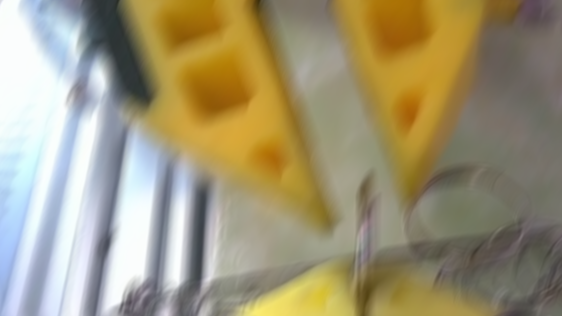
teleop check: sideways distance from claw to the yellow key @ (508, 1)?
96 mm to the right

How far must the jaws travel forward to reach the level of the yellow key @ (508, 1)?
approx. 266 mm

